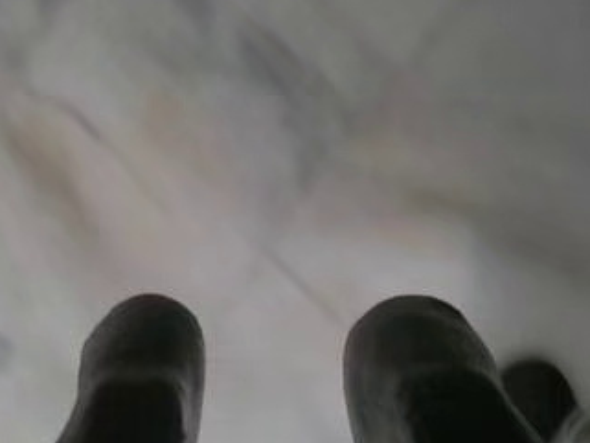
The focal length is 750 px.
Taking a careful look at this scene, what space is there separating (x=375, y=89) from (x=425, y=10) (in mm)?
74

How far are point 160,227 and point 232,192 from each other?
0.219ft

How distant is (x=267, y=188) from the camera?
2.060 feet

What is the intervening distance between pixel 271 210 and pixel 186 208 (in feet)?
0.23

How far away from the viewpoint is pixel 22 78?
25.70 inches

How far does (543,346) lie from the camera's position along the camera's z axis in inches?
23.96

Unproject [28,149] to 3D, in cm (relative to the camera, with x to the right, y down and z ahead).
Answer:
(-23.1, -6.2, 64.5)

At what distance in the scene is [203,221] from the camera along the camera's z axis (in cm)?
62.8

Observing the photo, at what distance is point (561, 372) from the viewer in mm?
605

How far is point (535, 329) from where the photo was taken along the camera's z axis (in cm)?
60.9

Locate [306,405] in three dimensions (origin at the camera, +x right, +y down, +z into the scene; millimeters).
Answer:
(8, 151, 614)

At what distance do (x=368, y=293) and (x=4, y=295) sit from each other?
31.2cm

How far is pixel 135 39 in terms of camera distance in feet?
2.13

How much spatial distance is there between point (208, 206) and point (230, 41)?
139 mm

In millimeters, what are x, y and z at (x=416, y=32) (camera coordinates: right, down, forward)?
(95, -149, 635)

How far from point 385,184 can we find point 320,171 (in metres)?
0.05

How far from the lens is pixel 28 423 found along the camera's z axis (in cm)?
62.8

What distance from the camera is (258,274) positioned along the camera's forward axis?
0.62m
